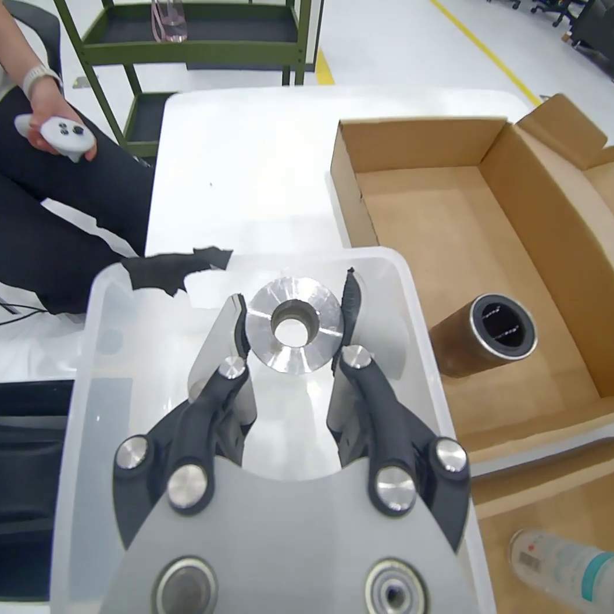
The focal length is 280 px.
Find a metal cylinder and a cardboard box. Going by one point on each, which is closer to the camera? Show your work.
Metal cylinder: at (485, 348), depth ≈ 18.3 cm
Cardboard box: at (531, 211), depth ≈ 29.4 cm
Comparison: 18.3 < 29.4
Closer: metal cylinder
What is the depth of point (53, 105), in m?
0.389
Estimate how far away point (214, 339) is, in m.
0.101
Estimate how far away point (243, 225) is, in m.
0.309
